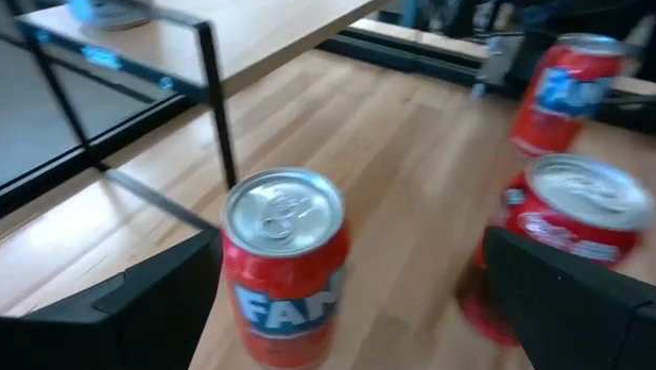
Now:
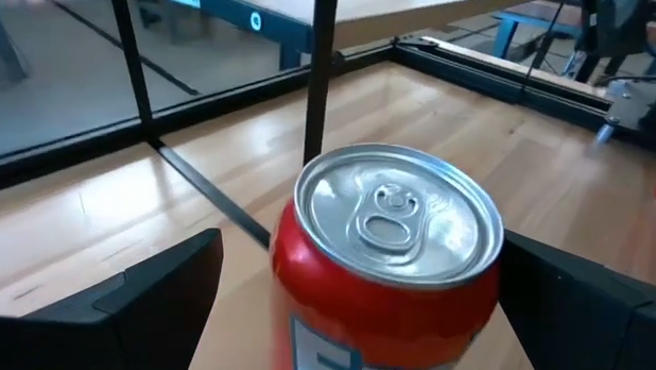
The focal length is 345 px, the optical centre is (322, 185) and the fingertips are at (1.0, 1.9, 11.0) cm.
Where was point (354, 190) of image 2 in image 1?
[259, 204]
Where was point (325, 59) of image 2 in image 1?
[222, 108]
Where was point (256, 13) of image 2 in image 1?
[166, 77]
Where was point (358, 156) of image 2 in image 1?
[260, 180]
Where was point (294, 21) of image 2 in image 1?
[194, 84]
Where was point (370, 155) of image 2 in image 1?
[269, 177]
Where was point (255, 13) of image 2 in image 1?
[165, 77]
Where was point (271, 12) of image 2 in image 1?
[177, 77]
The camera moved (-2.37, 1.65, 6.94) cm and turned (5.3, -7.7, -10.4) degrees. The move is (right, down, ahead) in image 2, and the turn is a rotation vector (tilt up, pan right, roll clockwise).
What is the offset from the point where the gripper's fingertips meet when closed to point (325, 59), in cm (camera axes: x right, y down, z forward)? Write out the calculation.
Match in image 1: (222, 108)
Lens distortion: small
Without the rotation = (222, 108) rotated by (-5.3, 7.7, 10.4) degrees = (284, 130)
Parallax in y = 130 - 59 = 71 px
Pixels from centre = 130 - 185 = -55 px
Depth = (focal length * move down - pixels from centre * move ahead) / parallax = (345 * 1.65 - (-55) * 6.94) / 71 = (569.25 - (-381.7)) / 71 = 950.95 / 71 = 13.4 cm
Right of the camera = (x - centre x) * depth / focal length = (325 - 322) * 13.4 / 345 = 0.1 cm
Down from the camera = (y - centre y) * depth / focal length = (59 - 185) * 13.4 / 345 = -4.9 cm
From the fingertips = (right, down, depth) - fingertips = (0.1, -4.9, 13.4) - (1.0, 1.9, 11.0) = (-0.9, -6.8, 2.4) cm
Between the fingers? no
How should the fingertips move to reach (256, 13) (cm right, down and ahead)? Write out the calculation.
Match in image 1: (166, 77)
Lens distortion: small
Without the rotation = (166, 77) rotated by (-5.3, 7.7, 10.4) degrees = (239, 95)
Parallax in y = 95 - 13 = 82 px
Pixels from centre = 95 - 185 = -90 px
Depth = (focal length * move down - pixels from centre * move ahead) / parallax = (345 * 1.65 - (-90) * 6.94) / 82 = (569.25 - (-624.6)) / 82 = 1193.85 / 82 = 14.6 cm
Right of the camera = (x - centre x) * depth / focal length = (256 - 322) * 14.6 / 345 = -2.8 cm
Down from the camera = (y - centre y) * depth / focal length = (13 - 185) * 14.6 / 345 = -7.3 cm
From the fingertips = (right, down, depth) - fingertips = (-2.8, -7.3, 14.6) - (1.0, 1.9, 11.0) = (-3.8, -9.2, 3.6) cm
Between the fingers? no
